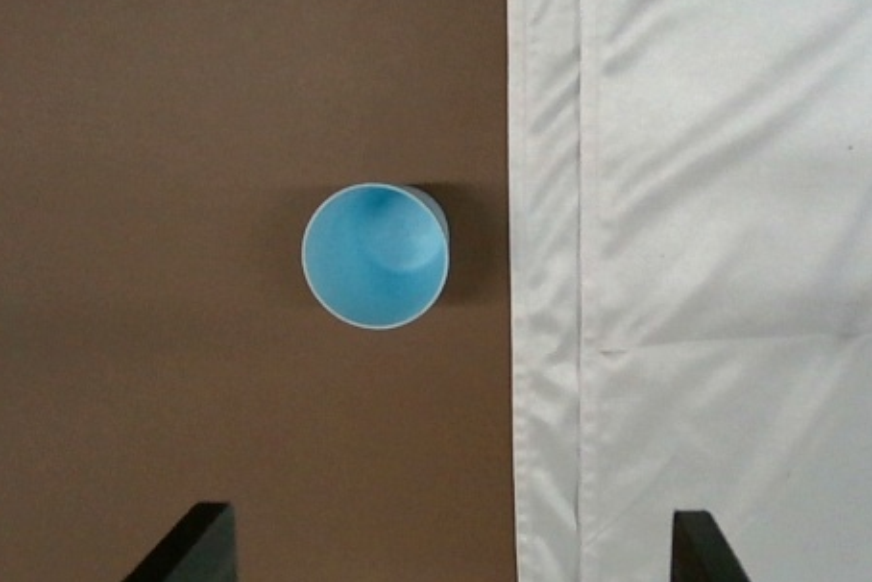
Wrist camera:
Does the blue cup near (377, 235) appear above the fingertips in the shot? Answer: yes
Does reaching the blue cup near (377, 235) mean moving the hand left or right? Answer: left
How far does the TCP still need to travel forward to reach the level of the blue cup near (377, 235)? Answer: 303 mm
